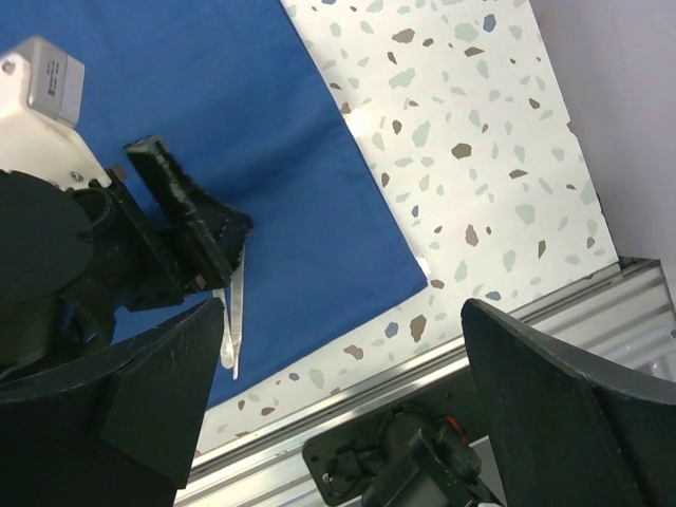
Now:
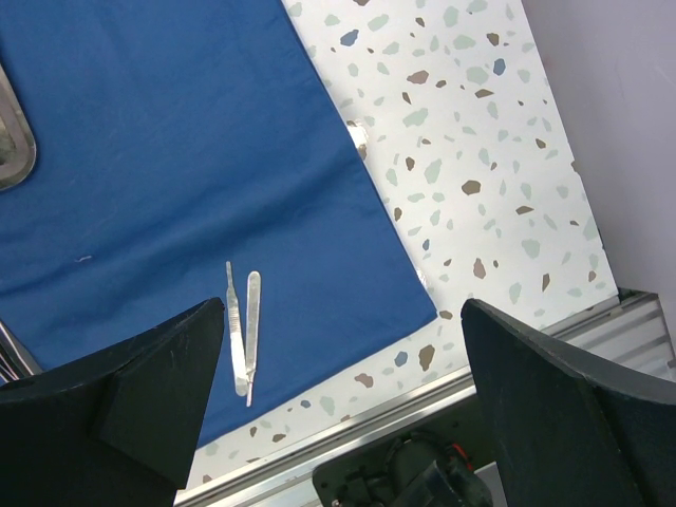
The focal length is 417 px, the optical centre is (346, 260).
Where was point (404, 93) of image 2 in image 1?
[389, 53]
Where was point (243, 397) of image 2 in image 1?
[229, 370]
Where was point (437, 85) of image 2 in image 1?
[424, 43]
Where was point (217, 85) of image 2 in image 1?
[194, 47]
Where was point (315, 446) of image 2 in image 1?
[305, 420]
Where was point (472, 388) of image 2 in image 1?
[465, 361]
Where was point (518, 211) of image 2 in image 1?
[511, 175]
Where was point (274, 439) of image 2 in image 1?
[262, 413]
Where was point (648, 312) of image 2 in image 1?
[649, 279]
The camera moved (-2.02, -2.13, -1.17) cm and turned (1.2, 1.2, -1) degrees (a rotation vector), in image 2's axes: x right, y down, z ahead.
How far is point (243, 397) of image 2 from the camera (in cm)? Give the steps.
In image 1: (229, 370)
Lens distortion: small
Corrected for the turn = (229, 370) rotated by (-1.2, -1.2, 1) degrees = (217, 378)
Disparity in x = 217 - 243 = -26 px
Pixels from centre = 217 - 346 = -129 px
Depth = (focal length * move right - pixels from centre * move ahead) / disparity = (417 * (-2.02) - (-129) * (-1.17)) / (-26) = (-842.34 - 150.93) / (-26) = -993.27 / (-26) = 38.2 cm
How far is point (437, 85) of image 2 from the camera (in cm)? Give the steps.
In image 1: (424, 43)
Lens distortion: small
Corrected for the turn = (424, 43) rotated by (-1.2, -1.2, 1) degrees = (418, 56)
Disparity in y = 56 - 85 = -29 px
Pixels from centre = 56 - 260 = -204 px
Depth = (focal length * move down - pixels from centre * move ahead) / disparity = (417 * (-2.13) - (-204) * (-1.17)) / (-29) = (-888.21 - 238.68) / (-29) = -1126.89 / (-29) = 38.9 cm
